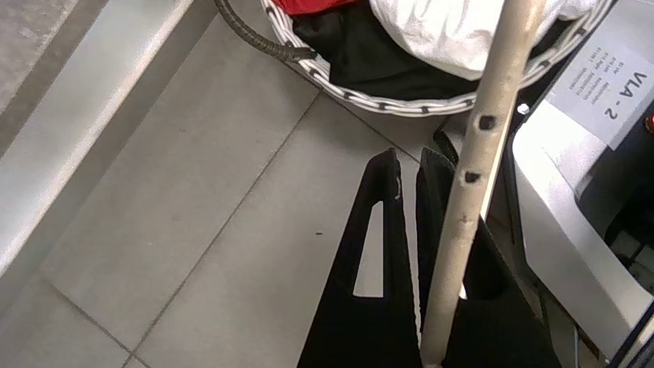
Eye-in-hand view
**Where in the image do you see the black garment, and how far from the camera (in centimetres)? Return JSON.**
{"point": [367, 58], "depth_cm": 44.2}

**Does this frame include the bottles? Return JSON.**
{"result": false}

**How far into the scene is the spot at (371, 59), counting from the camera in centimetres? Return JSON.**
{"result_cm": 44.2}

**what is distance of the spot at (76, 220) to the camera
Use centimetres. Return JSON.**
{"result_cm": 88.1}

